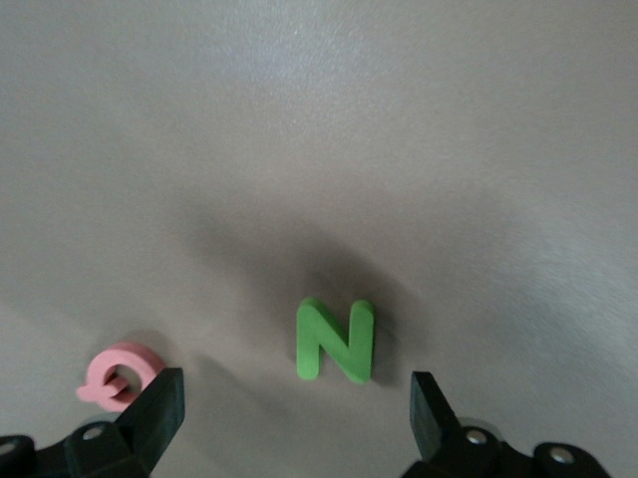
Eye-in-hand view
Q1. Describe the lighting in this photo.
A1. Dim and uneven, with soft shadows

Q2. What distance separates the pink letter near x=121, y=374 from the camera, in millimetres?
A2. 170

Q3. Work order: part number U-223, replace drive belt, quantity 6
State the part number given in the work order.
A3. The part number is U-223.

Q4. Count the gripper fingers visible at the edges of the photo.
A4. Two gripper fingers

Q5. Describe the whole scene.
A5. A green letter N and a pink letter that looks like a Q lie on a plain, pale grey surface. Two black gripper fingers with metal screws reach in from the bottom corners, and the left one partly overlaps the pink letter. Soft shadows fall across the surface.

